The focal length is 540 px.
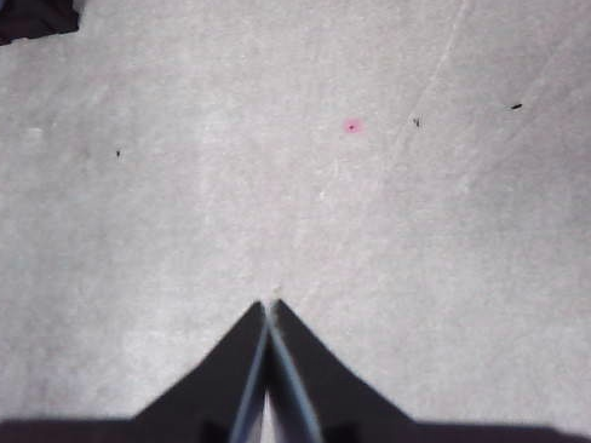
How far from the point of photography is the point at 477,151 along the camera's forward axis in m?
0.308

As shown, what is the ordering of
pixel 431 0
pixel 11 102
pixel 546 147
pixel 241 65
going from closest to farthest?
pixel 546 147 < pixel 431 0 < pixel 241 65 < pixel 11 102

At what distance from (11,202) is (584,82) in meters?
0.373

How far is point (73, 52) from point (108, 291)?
0.582 feet

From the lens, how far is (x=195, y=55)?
0.363 metres

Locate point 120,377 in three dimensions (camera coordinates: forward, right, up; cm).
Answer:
(34.3, -11.0, -9.8)

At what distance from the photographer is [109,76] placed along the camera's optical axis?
0.379 metres

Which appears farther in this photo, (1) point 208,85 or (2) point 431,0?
(1) point 208,85

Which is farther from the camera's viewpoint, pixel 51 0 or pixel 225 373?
pixel 51 0

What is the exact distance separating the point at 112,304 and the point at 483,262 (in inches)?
9.00

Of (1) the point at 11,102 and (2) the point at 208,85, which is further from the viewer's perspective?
(1) the point at 11,102

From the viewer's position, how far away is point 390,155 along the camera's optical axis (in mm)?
320

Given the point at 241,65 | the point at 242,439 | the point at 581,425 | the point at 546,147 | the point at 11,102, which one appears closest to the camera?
the point at 242,439

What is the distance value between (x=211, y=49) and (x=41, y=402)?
258 millimetres

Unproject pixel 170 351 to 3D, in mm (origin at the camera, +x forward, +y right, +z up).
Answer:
(337, -78, -81)

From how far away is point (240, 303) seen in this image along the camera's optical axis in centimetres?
33.0

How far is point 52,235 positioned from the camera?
37.1 centimetres

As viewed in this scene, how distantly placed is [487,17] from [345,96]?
0.090 m

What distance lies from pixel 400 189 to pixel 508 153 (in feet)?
0.197

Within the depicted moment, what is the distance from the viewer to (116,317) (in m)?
0.350

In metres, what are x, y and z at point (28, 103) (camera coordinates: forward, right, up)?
(0.394, -0.197, 0.087)

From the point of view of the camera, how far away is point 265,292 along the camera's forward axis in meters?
0.327

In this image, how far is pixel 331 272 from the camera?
0.319m
